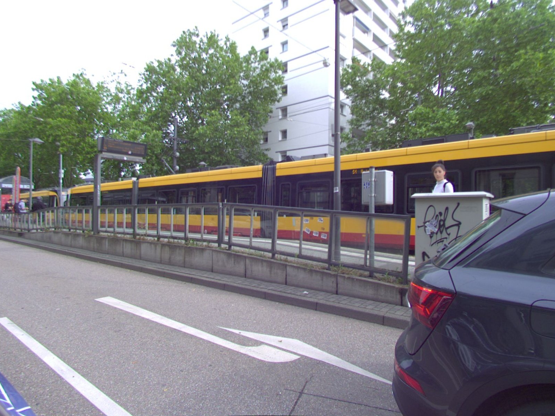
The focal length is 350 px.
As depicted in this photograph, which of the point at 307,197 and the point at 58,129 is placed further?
the point at 58,129

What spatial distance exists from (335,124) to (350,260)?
2.32 metres

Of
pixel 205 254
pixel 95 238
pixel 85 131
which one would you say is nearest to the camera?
pixel 205 254

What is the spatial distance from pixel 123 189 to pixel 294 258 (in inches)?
748

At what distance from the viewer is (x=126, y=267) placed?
8580mm

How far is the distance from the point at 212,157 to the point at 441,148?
27.8m

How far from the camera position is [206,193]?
2049 cm

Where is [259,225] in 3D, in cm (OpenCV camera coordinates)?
(-72, 69, 1433)

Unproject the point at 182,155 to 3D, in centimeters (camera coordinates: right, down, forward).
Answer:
(-1084, -581, 3920)

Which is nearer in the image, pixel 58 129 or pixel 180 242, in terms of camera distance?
pixel 180 242

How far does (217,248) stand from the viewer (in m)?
7.20

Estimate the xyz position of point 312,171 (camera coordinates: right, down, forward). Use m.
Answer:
(1.28, -1.30, 12.80)

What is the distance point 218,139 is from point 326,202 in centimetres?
2344

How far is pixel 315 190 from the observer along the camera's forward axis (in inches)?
613

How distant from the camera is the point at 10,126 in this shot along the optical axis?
158 ft

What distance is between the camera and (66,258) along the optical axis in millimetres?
10731

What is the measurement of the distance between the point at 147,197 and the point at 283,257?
21.1m

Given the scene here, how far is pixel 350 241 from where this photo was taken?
1172 cm

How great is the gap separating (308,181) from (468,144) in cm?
529

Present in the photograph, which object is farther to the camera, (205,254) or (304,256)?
(205,254)

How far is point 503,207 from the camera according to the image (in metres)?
2.02

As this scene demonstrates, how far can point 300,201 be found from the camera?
43.4ft

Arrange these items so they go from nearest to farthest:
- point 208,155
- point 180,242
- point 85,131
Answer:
point 180,242, point 208,155, point 85,131
